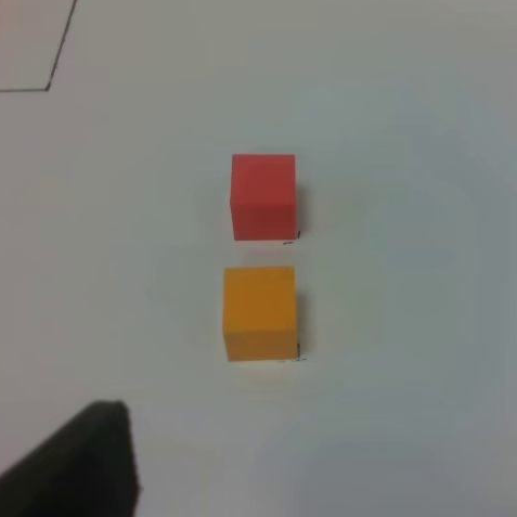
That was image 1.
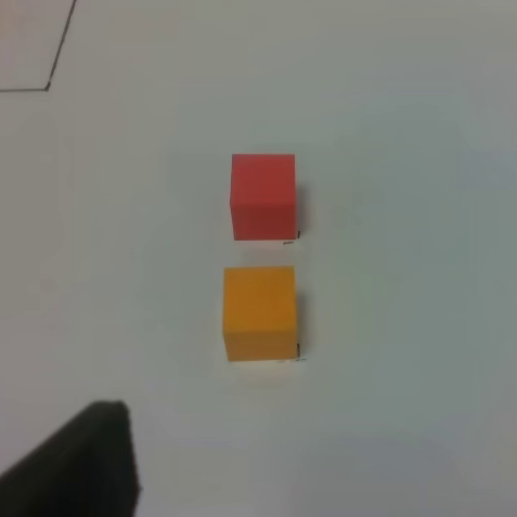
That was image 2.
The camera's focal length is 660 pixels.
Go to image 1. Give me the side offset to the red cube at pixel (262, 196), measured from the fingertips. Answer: left by 2.9 centimetres
